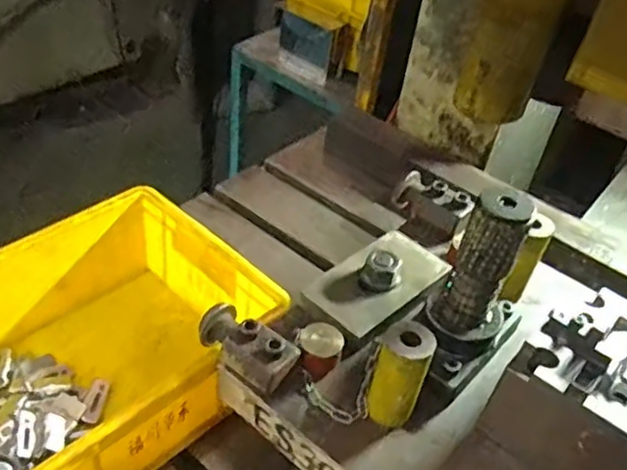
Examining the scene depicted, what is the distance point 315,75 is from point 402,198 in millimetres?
803

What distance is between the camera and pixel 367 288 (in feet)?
2.141

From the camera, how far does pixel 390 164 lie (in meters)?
1.040

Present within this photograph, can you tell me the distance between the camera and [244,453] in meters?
0.659

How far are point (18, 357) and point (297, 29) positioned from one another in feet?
3.517

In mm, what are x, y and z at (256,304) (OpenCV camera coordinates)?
(-63, 77, 701)

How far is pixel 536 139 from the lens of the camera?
45.40 inches

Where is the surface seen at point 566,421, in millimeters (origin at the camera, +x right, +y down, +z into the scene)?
(191, 143, 496)

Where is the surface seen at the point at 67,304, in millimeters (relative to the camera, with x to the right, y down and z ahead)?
(-300, 85, 770)

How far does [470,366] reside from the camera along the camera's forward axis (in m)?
0.599

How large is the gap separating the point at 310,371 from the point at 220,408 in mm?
160

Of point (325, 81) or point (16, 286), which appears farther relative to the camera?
point (325, 81)

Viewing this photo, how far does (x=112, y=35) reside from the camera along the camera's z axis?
266.0cm

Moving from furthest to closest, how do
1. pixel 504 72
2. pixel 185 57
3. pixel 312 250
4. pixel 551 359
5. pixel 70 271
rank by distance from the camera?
1. pixel 185 57
2. pixel 312 250
3. pixel 70 271
4. pixel 551 359
5. pixel 504 72

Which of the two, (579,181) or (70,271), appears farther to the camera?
(579,181)

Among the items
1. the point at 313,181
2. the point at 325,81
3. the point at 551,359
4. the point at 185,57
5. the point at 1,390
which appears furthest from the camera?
the point at 185,57

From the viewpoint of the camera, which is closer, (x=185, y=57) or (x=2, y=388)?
(x=2, y=388)

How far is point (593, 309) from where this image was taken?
552mm

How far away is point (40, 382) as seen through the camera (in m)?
0.671

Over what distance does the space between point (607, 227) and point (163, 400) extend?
926 millimetres

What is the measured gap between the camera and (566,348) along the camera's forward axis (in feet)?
1.702

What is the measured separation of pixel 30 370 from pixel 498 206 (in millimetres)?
514

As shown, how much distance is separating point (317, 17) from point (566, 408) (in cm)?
122.2
